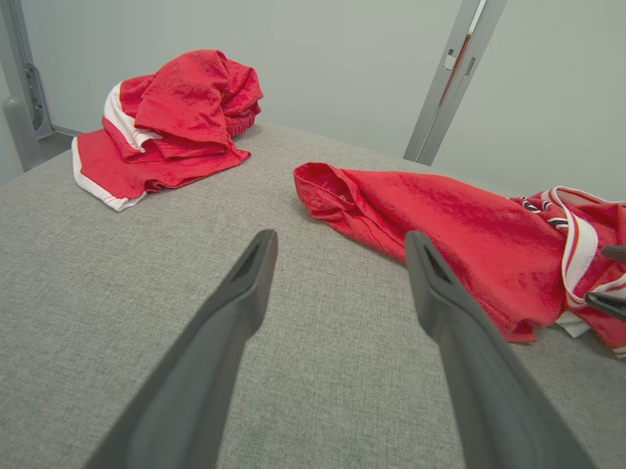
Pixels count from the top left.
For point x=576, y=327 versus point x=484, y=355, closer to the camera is point x=484, y=355.
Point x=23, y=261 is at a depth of 211 millimetres.
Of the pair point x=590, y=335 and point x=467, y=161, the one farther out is point x=467, y=161.
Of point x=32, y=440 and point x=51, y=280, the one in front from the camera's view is point x=32, y=440.
